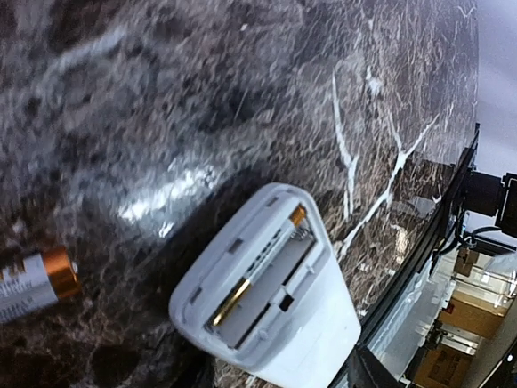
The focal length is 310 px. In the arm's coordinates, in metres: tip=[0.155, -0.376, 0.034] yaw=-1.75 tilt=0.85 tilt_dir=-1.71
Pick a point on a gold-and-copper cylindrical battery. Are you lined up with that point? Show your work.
Gold-and-copper cylindrical battery: pixel (36, 281)
Spot straight below the gripper: (284, 360)
Offset right in the image ≈ -0.054 m
Offset up in the image ≈ 0.054 m
Image right, in the arm's axes = (cos(yaw), sin(yaw)) = (cos(-1.75), sin(-1.75)) = (-0.178, -0.984)
Image up, in the arm's axes = (-sin(yaw), cos(yaw)) = (0.984, -0.178)
Move = offset right × image right + offset up × image up = -0.054 × (-0.178, -0.984) + 0.054 × (0.984, -0.178) = (0.063, 0.044) m
Target = tip + move = (0.155, -0.376) + (0.063, 0.044) = (0.218, -0.332) m
Length of the move = √(0.063² + 0.044²) = 0.077 m
Lined up (within 0.02 m)? 0.077 ≥ 0.02, so no
